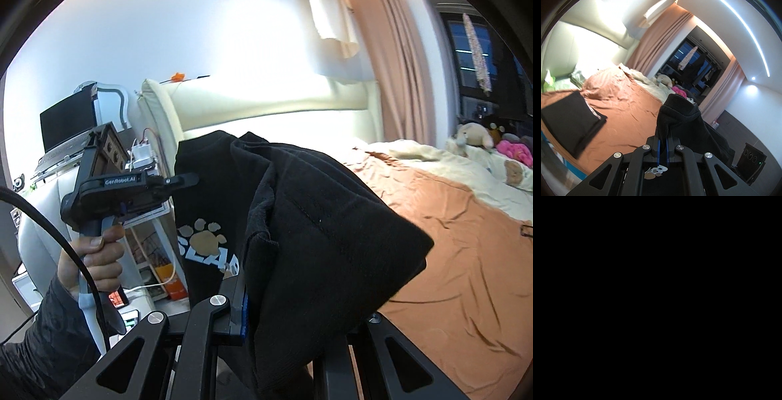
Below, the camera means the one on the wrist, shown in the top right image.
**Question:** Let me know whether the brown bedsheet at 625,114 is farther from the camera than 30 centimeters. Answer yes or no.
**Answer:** Yes

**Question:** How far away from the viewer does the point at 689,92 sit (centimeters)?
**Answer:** 206.7 centimeters

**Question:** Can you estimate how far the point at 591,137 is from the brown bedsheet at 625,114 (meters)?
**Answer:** 0.339 meters

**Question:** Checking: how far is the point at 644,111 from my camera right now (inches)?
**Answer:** 33.4 inches

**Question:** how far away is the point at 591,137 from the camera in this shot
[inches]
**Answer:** 12.2 inches

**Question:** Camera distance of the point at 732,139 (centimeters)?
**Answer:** 141.4 centimeters

